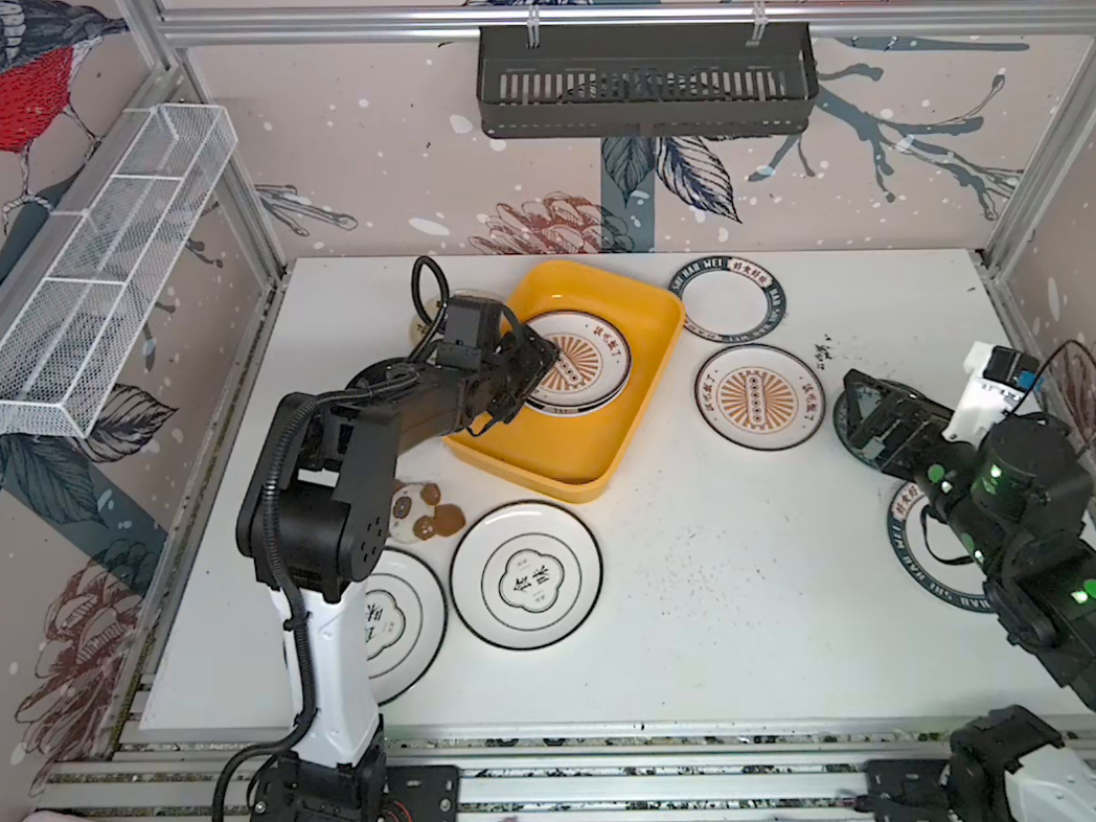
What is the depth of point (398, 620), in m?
0.863
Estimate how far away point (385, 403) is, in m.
0.626
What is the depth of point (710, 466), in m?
0.998
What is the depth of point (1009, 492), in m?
0.543
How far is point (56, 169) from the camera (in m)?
0.806
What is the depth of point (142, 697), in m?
0.828
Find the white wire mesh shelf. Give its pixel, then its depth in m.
(81, 326), 0.745 m
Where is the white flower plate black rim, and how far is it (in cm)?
(526, 573), 89.3 cm
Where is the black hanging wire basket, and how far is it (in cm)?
(653, 81), 106.4 cm
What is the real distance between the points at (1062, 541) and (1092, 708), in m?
0.110
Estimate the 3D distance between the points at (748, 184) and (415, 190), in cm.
51.1
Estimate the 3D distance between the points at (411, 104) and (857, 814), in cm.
98.6
